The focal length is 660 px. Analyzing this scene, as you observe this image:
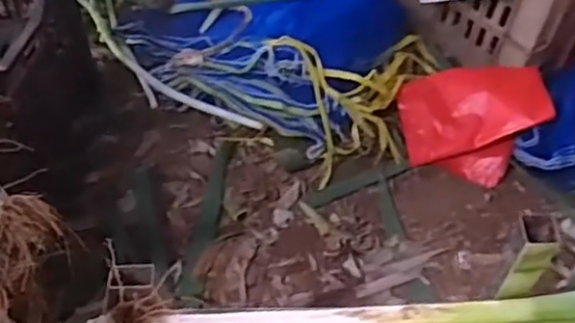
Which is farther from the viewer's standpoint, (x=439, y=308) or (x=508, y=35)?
(x=508, y=35)

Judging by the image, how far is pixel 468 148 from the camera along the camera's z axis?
103.1 cm

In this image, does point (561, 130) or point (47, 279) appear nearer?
point (47, 279)

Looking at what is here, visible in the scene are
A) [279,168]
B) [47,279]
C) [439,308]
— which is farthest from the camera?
[279,168]

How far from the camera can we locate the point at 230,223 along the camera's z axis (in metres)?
0.988

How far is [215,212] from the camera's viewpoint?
998 mm

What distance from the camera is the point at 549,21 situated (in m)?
1.041

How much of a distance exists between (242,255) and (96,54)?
0.462 meters

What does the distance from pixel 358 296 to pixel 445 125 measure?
0.304m

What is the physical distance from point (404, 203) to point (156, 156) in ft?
1.288

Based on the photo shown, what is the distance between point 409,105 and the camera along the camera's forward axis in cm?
106.7

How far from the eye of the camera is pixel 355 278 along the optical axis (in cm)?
94.0

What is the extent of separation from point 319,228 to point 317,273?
73 mm

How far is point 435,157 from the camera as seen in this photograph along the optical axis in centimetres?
104.2

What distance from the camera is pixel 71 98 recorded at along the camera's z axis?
1026mm

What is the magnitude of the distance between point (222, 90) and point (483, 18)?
443 mm

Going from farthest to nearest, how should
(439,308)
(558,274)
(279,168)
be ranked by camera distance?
1. (279,168)
2. (558,274)
3. (439,308)

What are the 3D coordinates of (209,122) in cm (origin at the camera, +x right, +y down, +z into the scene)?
(-13.1, -6.4, 109.4)

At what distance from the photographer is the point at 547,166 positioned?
98.9 centimetres

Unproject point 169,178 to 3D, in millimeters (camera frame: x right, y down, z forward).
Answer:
(-187, 27, 1031)

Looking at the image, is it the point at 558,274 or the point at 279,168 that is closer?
the point at 558,274

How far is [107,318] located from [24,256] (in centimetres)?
21.4

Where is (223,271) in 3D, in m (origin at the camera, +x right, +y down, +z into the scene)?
(-0.091, 0.156, 0.937)
